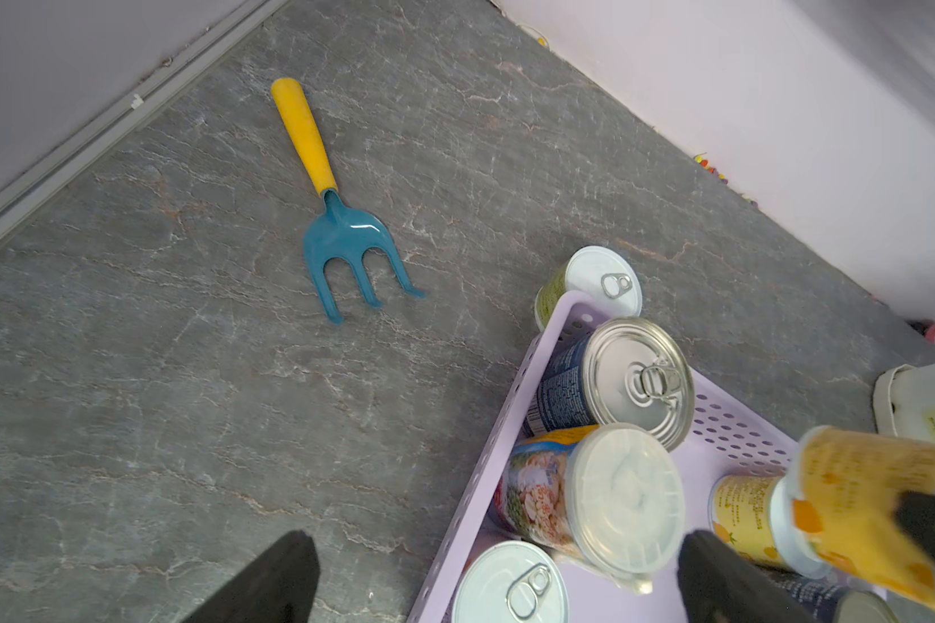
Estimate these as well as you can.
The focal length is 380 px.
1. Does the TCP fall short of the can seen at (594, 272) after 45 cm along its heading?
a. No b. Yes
a
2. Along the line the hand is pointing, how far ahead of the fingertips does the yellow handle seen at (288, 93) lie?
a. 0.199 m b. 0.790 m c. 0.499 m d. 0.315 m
d
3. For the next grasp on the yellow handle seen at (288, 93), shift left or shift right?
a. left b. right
a
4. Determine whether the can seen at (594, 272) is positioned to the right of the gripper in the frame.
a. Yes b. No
a
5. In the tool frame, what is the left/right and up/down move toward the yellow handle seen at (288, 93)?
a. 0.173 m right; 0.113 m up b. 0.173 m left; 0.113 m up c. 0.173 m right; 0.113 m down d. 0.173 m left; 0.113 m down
b
